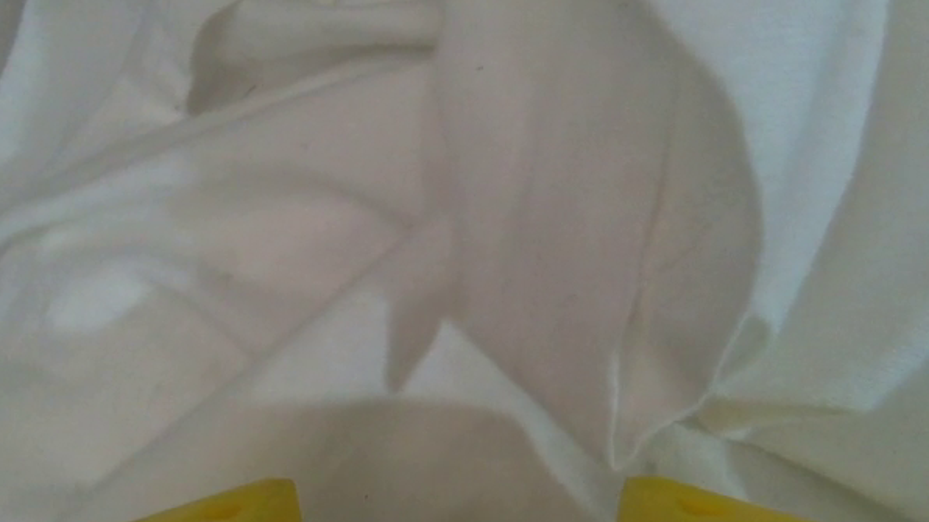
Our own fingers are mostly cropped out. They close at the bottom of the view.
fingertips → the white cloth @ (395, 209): 0.068 meters
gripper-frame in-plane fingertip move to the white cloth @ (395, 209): 0.014 meters left / 0.028 meters up
